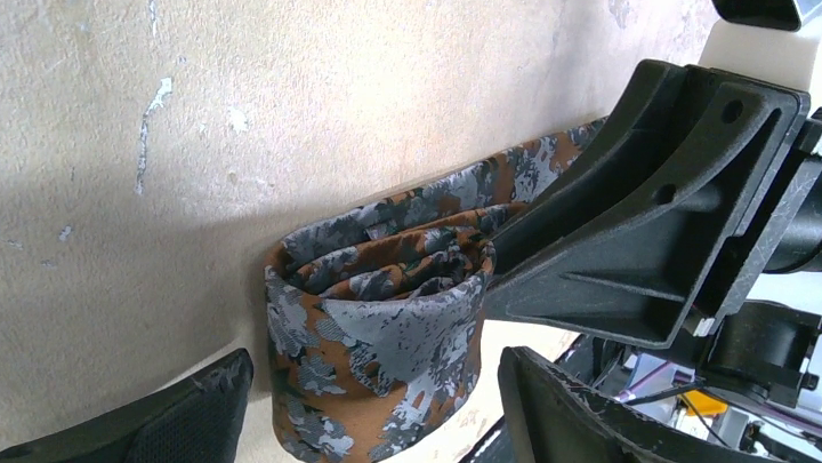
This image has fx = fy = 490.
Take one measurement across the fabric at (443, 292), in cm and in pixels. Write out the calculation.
True span ≈ 7.6 cm
Endpoints: (406, 193), (477, 379)
Apparent span = √((477 - 406)² + (379 - 193)²) = 199 px
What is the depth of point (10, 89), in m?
0.10
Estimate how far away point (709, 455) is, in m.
0.07
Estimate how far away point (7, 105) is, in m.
0.10
